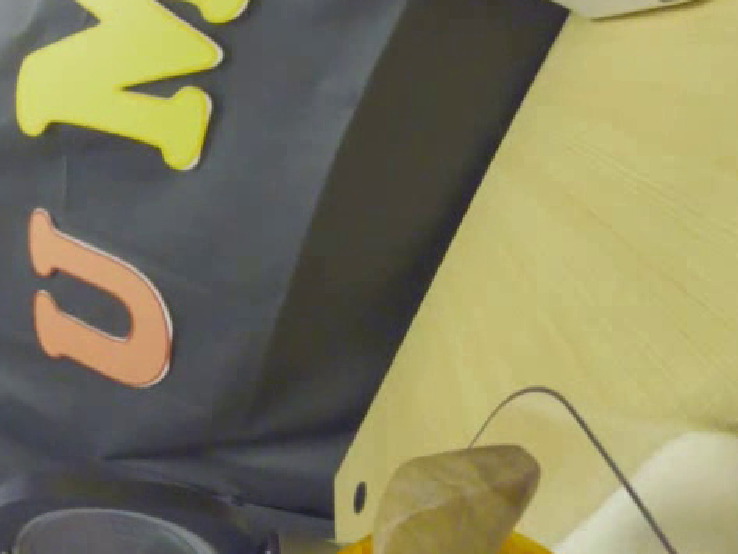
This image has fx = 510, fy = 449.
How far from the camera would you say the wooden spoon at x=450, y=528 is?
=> Roughly 9.0 cm
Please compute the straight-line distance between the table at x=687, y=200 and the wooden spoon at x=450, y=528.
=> Roughly 30.1 cm
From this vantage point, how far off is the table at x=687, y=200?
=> Roughly 28.9 cm
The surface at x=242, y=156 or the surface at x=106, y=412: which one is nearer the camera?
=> The surface at x=242, y=156
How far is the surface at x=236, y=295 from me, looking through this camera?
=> Roughly 74.7 cm
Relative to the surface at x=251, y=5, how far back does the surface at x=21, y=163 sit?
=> Roughly 13.6 cm
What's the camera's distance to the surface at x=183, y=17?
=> Roughly 50.3 cm
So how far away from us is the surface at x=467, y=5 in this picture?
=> Roughly 49.7 cm
